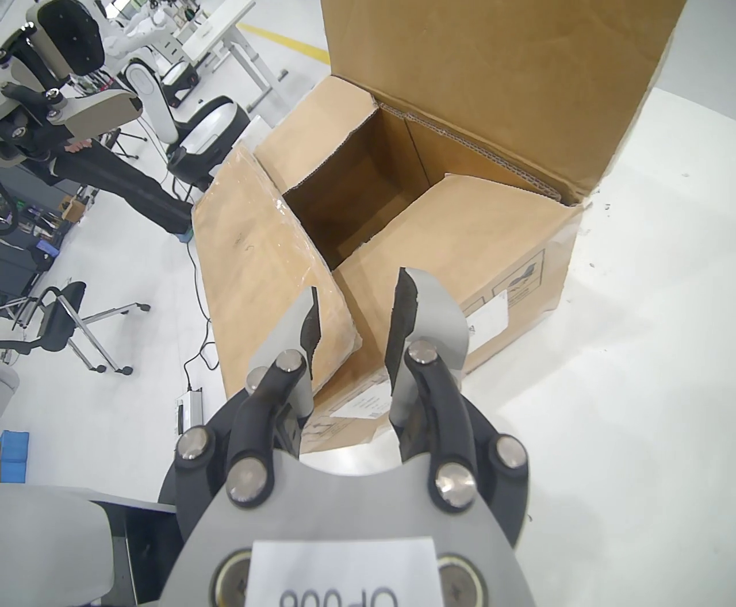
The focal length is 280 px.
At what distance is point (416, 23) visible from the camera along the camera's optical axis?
163 mm

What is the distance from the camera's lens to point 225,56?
342.7 cm

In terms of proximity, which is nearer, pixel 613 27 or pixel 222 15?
pixel 613 27

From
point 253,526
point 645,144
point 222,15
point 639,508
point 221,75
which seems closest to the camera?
point 253,526

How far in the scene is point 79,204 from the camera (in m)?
3.463

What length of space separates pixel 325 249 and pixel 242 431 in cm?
34.1

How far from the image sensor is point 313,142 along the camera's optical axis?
0.262 m

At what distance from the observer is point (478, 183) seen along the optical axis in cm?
18.4

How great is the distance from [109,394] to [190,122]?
77.99 inches

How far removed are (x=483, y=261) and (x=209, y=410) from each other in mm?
1465

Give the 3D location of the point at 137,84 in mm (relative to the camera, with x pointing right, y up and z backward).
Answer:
(-1318, 1264, -1555)

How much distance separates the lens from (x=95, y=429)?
66.97 inches

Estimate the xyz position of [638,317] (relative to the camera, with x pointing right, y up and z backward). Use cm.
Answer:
(23.8, -2.0, -21.5)

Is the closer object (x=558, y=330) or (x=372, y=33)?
(x=372, y=33)

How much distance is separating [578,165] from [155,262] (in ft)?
8.670

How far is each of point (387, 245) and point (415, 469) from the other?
6.50 inches

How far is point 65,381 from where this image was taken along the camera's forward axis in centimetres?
215.6

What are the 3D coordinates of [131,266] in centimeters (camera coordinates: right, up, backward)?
(-195.9, 24.1, -235.7)

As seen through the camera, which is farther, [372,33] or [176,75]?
[176,75]

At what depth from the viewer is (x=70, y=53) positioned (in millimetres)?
199

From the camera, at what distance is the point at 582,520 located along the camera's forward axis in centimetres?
19.0

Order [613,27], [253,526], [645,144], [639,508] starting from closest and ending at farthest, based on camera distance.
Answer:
1. [253,526]
2. [613,27]
3. [639,508]
4. [645,144]

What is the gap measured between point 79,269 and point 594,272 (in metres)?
4.420
